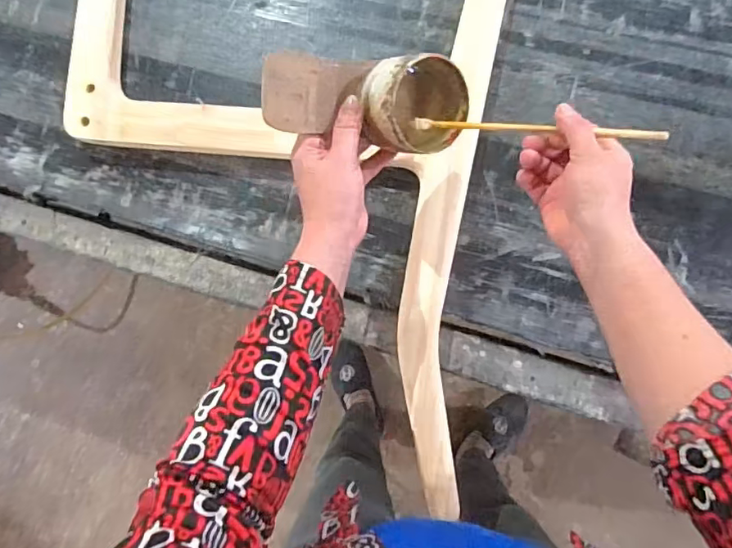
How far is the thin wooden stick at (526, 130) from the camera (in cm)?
44.2
